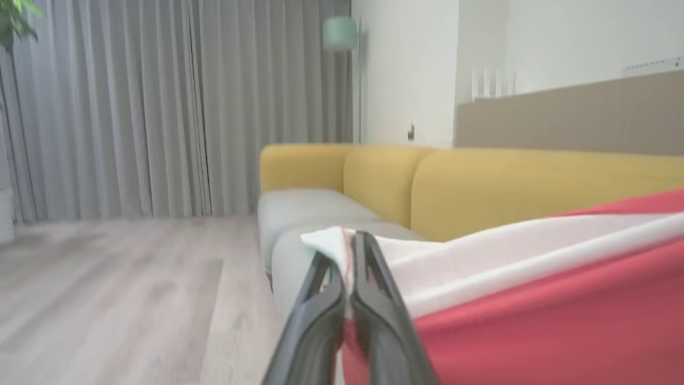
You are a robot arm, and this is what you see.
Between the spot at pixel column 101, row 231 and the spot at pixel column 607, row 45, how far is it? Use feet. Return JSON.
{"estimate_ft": 11.1}
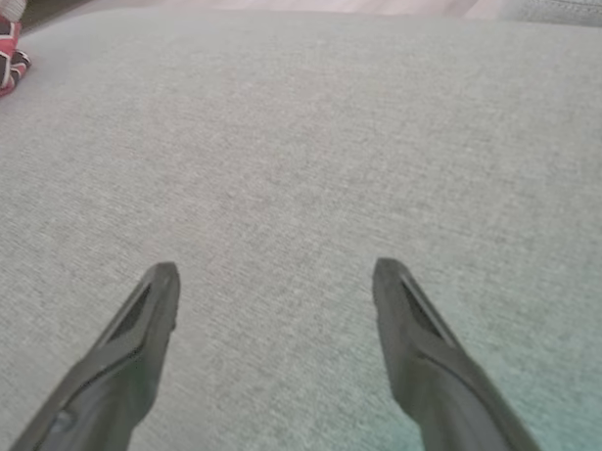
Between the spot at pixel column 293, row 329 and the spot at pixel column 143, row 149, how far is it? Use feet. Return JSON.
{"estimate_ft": 0.4}
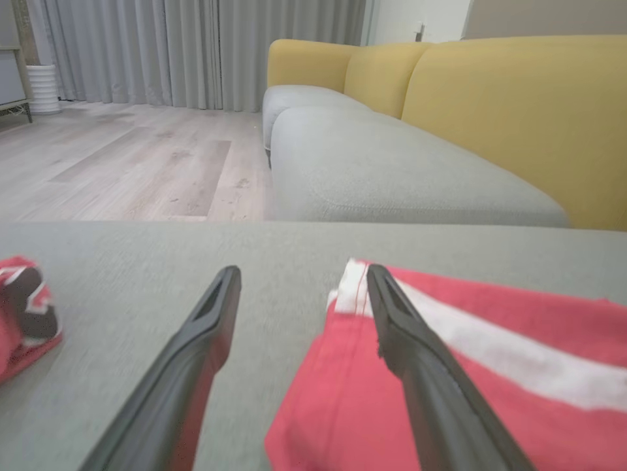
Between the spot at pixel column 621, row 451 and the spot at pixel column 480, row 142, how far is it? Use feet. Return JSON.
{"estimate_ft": 3.4}
